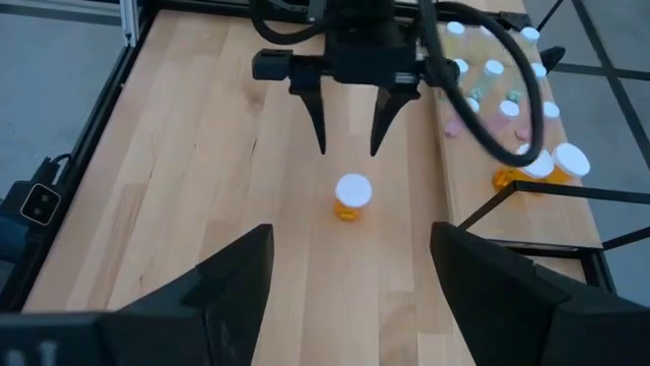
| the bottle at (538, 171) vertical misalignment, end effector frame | 7.0 cm down |
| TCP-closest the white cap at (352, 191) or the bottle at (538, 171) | The white cap |
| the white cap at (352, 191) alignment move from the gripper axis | 2.4 cm right and 10.1 cm down |
